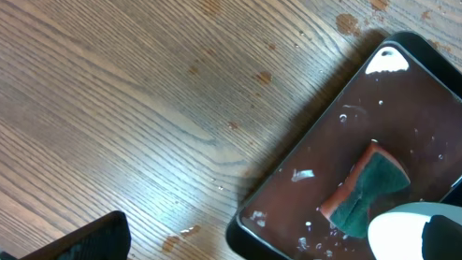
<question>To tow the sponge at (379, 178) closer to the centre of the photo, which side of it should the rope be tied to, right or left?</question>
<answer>left</answer>
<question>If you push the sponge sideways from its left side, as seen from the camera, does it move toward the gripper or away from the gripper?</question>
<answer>away from the gripper</answer>
